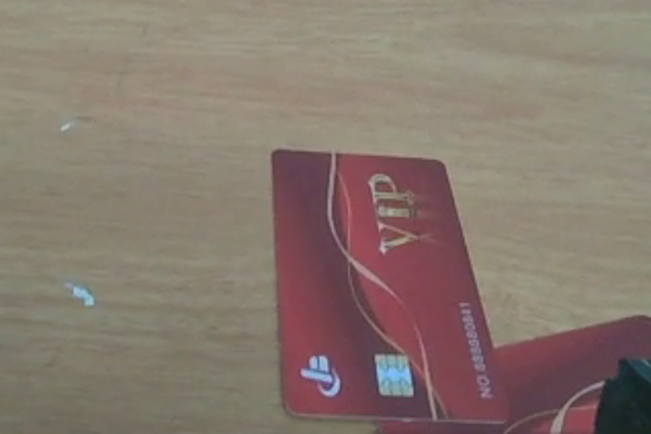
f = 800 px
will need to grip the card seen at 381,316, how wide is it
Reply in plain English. The card seen at 381,316 is roughly 54 mm across.
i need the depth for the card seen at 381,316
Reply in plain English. The z-distance from the camera to the card seen at 381,316 is 209 mm.
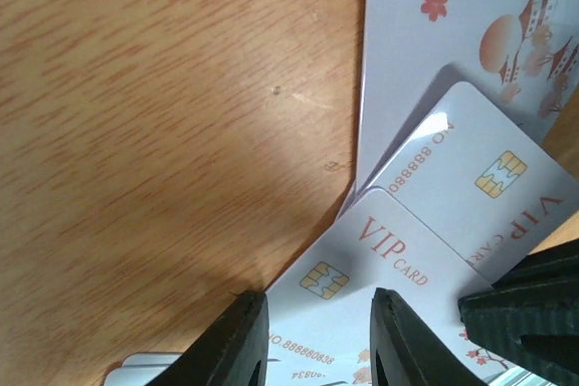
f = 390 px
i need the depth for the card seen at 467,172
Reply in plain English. The z-distance from the camera to the card seen at 467,172 is 95 mm.
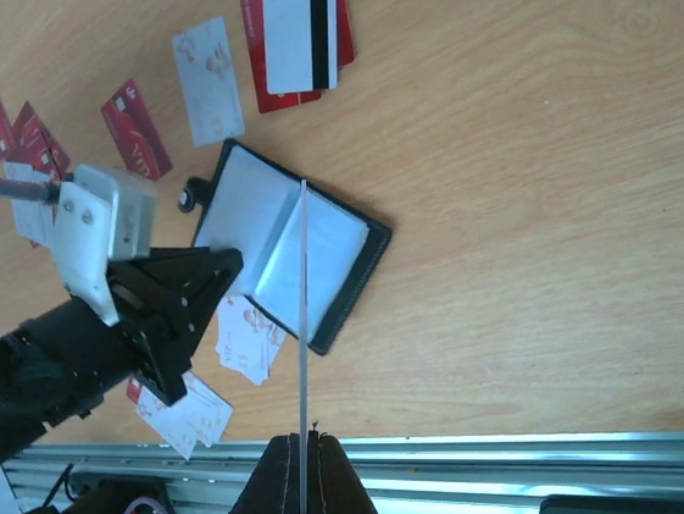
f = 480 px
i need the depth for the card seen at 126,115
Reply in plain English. The z-distance from the camera to the card seen at 126,115 is 428 mm.
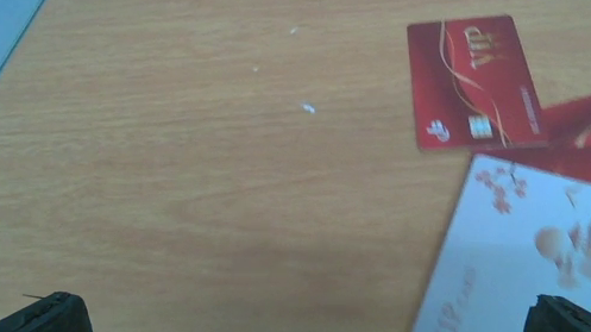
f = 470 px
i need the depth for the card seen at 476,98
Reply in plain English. The z-distance from the camera to the card seen at 476,98 is 215 mm.
